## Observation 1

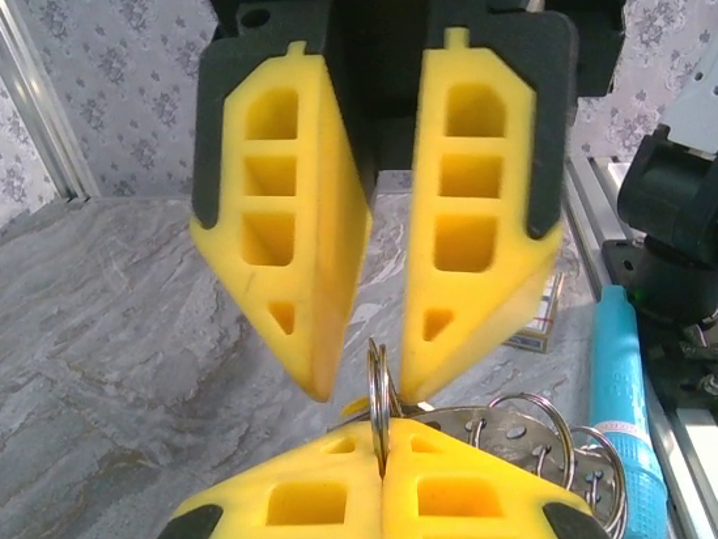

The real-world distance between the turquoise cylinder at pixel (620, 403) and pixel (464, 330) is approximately 276 millimeters.
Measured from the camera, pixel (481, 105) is 92 millimeters away.
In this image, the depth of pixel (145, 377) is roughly 430 millimeters.
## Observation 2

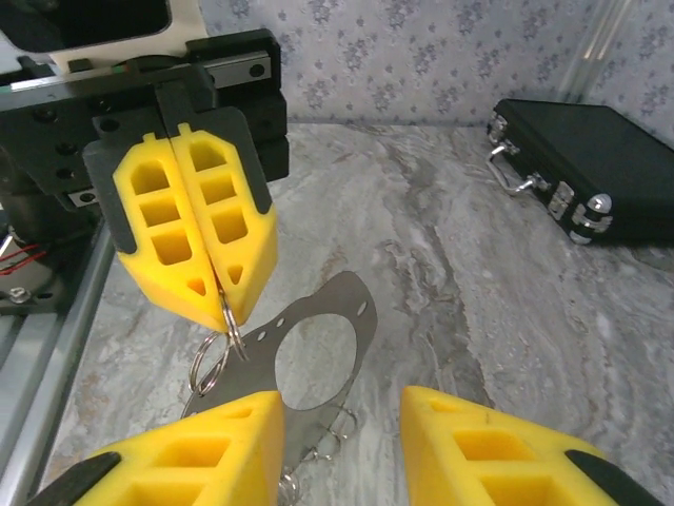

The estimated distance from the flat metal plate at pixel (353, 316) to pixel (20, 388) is 249 millimeters.
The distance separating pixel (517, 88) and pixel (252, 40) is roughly 707 millimeters.
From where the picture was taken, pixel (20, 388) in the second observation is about 282 millimeters away.
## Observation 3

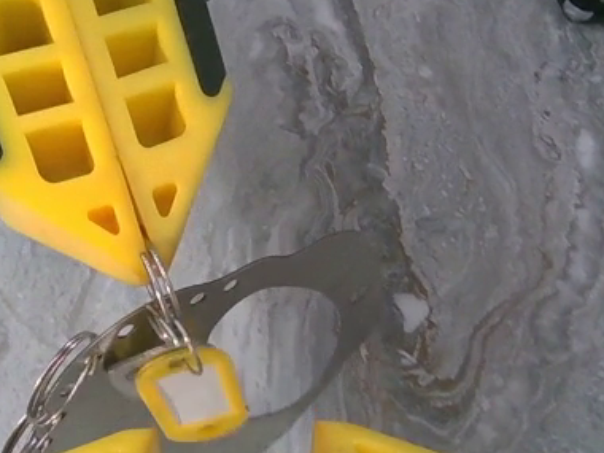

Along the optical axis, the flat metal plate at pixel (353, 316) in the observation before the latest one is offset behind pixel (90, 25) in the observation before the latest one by 242 millimeters.
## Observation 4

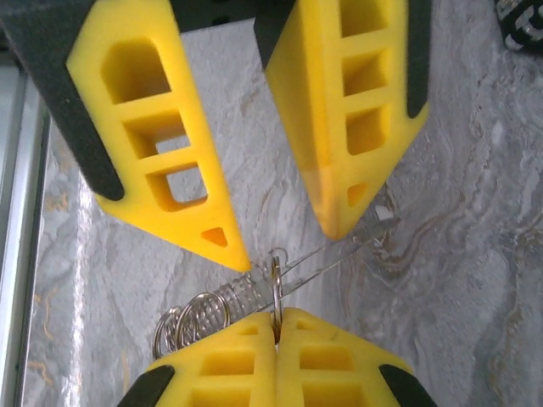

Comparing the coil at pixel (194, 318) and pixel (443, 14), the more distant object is pixel (443, 14).
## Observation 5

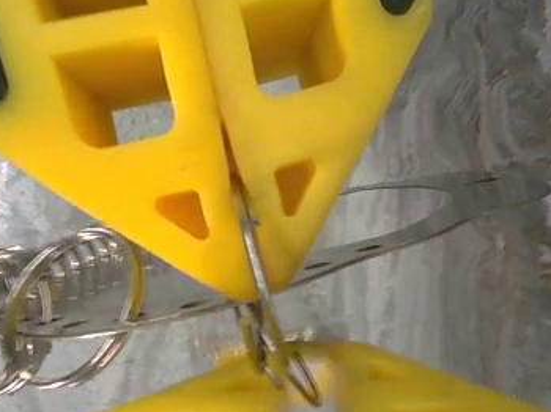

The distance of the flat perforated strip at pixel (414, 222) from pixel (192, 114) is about 224 millimeters.
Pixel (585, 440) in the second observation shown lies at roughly 295 millimeters from the camera.
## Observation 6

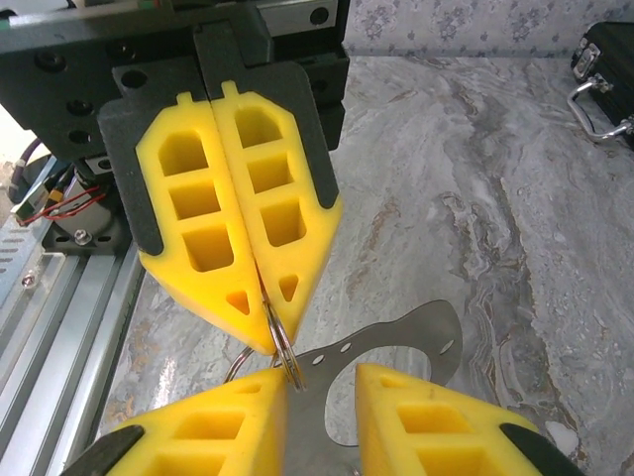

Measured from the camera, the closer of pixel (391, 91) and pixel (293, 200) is pixel (293, 200).
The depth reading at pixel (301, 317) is 96 millimeters.
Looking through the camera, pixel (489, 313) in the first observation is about 86 millimeters away.
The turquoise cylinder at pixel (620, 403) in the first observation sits 311 millimeters from the camera.
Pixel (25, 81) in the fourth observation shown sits 288 millimeters from the camera.
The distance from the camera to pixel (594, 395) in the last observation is 259 millimeters.
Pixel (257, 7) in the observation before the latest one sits 64 millimeters from the camera.
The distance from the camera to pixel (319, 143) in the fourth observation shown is 81 millimeters.
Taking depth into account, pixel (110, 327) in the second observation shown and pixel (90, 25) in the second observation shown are 265 millimeters apart.
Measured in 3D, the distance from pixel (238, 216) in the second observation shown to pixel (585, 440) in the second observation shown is 302 millimeters.
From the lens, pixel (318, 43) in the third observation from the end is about 68 millimeters away.
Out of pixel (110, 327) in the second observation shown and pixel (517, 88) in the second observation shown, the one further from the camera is pixel (517, 88) in the second observation shown.
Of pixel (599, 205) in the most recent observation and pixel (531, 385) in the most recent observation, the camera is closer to pixel (531, 385) in the most recent observation.
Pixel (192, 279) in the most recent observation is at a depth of 90 millimeters.
